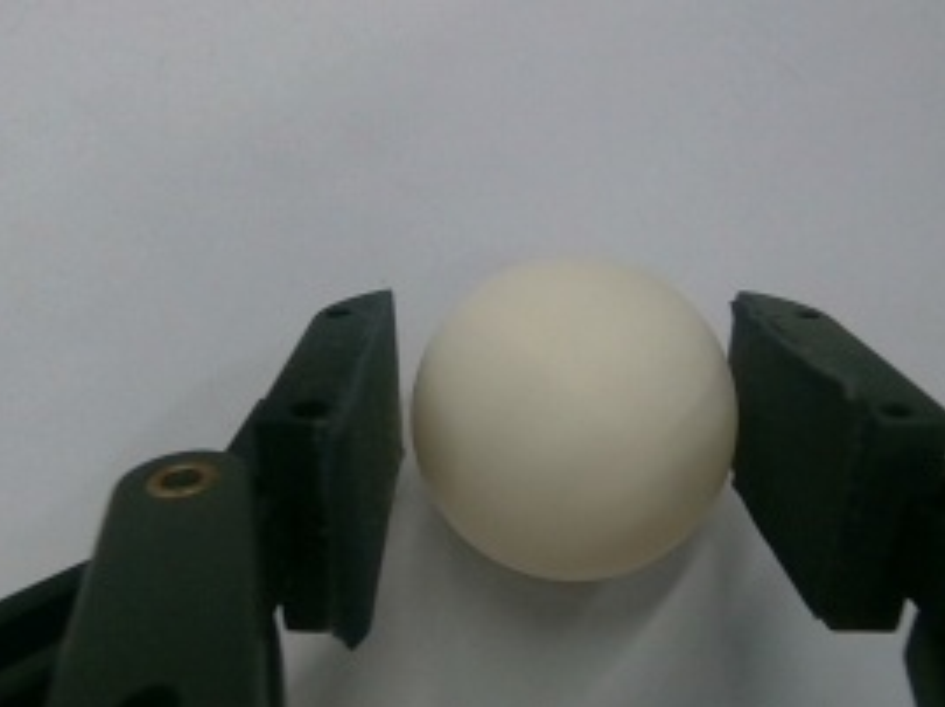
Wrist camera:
Prompt: Ignore everything else; how wide is the white ball?
Response: about 3.7 centimetres

